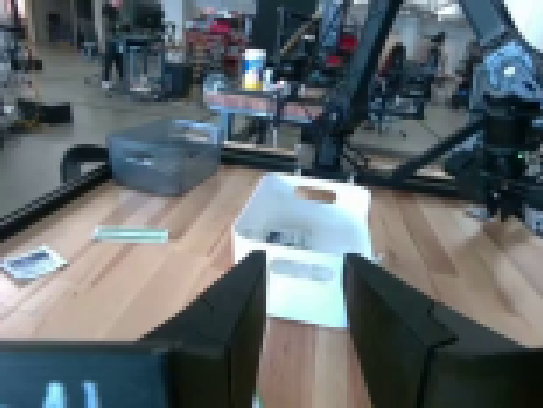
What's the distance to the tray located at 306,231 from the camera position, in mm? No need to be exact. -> 503 mm
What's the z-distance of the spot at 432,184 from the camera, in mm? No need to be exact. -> 734 mm
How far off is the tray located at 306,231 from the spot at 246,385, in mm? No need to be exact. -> 435 mm
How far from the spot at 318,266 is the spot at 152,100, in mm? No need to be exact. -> 4715 mm
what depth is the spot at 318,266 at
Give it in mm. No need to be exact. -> 322 mm
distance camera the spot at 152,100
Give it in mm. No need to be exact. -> 4581 mm
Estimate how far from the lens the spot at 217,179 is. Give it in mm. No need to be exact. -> 680 mm
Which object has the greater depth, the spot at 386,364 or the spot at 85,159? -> the spot at 85,159
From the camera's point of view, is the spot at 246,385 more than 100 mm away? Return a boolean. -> false
